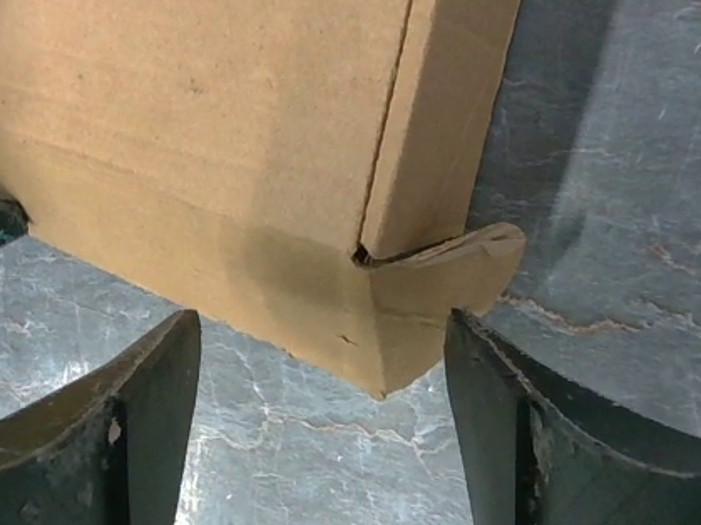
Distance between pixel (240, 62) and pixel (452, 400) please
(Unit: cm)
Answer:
8.2cm
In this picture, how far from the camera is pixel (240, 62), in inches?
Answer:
5.3in
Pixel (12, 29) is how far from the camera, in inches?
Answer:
6.9in
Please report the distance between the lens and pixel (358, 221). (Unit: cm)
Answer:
12.7cm
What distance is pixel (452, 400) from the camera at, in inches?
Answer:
5.3in
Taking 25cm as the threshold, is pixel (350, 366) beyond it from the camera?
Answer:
no
